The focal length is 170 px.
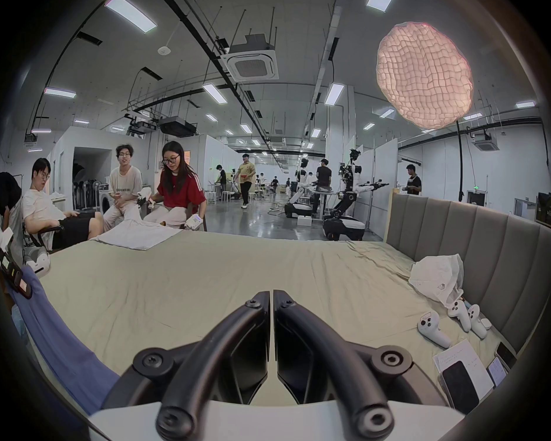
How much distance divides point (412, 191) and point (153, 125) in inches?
377.07

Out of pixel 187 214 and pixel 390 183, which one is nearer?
pixel 187 214

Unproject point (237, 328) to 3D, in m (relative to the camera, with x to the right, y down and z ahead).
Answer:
(-0.017, 0.047, 0.062)

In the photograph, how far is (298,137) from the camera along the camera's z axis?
23.604 feet

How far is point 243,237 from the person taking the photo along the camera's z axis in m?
1.03

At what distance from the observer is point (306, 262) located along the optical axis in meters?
0.72

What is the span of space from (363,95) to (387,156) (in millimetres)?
4864

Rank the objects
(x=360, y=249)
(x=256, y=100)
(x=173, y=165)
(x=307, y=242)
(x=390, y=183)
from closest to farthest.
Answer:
(x=360, y=249), (x=307, y=242), (x=173, y=165), (x=390, y=183), (x=256, y=100)

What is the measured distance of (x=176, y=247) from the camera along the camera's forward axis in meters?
0.77

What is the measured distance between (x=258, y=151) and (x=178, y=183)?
6503 millimetres

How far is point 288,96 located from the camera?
5.51 m

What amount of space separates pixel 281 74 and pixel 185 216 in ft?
19.45

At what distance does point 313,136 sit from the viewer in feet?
21.53

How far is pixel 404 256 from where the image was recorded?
74.5 cm

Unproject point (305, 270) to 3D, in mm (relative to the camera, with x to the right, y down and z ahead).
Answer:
(120, 202, 652)

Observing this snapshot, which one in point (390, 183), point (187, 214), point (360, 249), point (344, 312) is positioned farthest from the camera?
point (390, 183)

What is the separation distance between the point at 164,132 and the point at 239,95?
4.00 m

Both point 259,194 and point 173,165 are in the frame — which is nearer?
point 173,165

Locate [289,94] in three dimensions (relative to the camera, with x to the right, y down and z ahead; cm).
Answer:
(55.4, -499.9, 542.2)

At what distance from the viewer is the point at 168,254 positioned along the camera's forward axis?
2.215 ft

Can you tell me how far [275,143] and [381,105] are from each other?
5152 mm

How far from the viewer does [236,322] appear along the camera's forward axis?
6.6 cm

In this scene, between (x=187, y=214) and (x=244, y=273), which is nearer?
(x=244, y=273)
